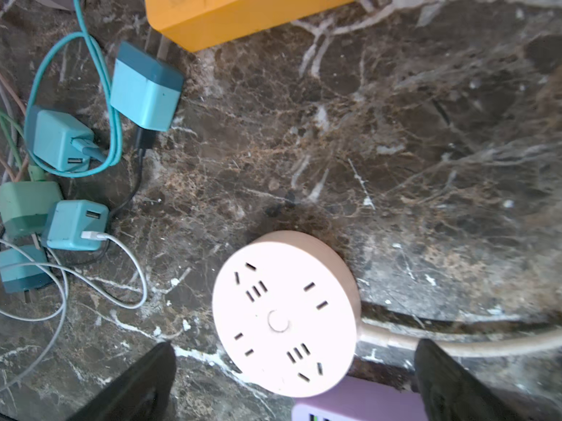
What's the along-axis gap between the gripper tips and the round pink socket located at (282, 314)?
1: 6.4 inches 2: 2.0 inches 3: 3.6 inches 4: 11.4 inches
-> 2: 2.0 inches
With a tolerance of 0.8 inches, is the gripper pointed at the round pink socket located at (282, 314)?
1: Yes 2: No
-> 2: No
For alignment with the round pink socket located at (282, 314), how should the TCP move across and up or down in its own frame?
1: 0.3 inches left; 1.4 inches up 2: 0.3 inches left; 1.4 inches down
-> 2: 0.3 inches left; 1.4 inches down
